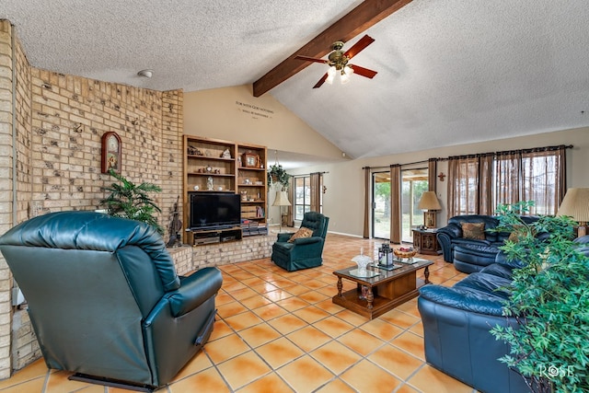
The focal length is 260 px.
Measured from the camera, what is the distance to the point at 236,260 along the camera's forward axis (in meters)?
4.98

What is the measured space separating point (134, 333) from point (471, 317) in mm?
2111

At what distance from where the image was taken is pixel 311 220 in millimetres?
5031

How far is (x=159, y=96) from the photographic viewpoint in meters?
4.35

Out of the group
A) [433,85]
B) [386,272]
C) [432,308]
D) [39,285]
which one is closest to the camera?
[39,285]

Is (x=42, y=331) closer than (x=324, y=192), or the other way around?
(x=42, y=331)

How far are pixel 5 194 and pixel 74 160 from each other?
115 centimetres

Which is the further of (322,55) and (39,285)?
(322,55)

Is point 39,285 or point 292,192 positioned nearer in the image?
point 39,285

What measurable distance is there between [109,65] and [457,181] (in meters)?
6.63

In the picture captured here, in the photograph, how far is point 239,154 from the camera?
562 centimetres

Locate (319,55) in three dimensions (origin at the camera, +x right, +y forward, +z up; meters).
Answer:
(0.37, 3.73, 2.03)

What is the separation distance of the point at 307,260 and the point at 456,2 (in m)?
4.01

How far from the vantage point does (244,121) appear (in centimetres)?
561

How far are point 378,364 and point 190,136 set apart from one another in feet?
14.5

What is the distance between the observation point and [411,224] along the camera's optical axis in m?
7.09

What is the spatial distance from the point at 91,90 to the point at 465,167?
6.84 metres

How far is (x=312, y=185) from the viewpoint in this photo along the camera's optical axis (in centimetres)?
950

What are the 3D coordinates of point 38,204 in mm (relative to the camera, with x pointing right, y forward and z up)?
(-2468, 2486, -80)

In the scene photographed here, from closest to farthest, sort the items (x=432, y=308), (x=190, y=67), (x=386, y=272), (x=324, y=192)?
(x=432, y=308) < (x=386, y=272) < (x=190, y=67) < (x=324, y=192)

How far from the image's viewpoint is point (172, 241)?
4293 millimetres

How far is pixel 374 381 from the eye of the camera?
1813 mm

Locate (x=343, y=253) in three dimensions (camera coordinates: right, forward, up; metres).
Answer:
(1.10, 5.76, -1.27)
